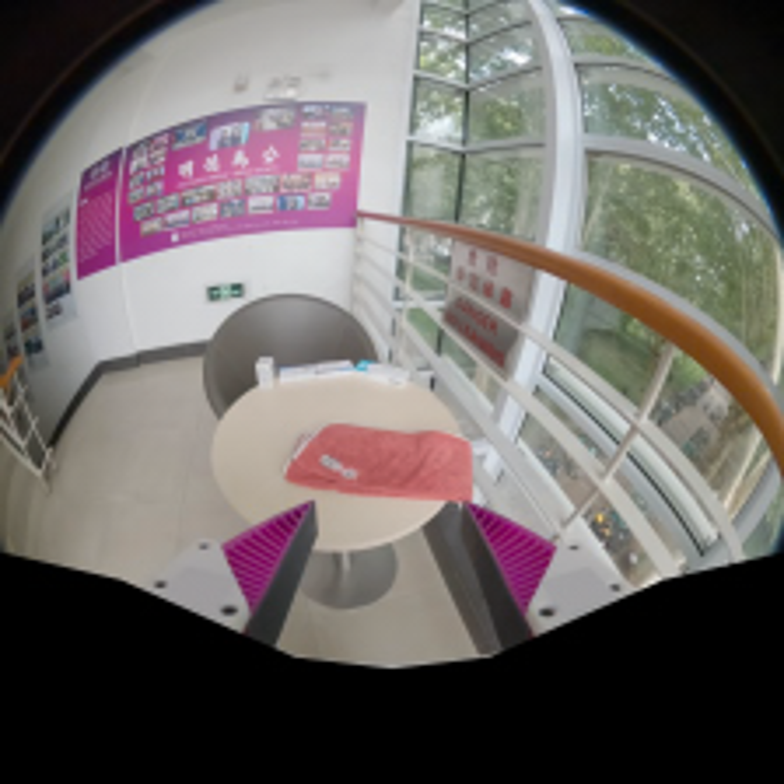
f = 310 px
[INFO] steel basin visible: No
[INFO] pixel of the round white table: 281,467
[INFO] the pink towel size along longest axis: 36.2 cm
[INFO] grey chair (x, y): 281,344
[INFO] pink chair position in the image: No pink chair in this image
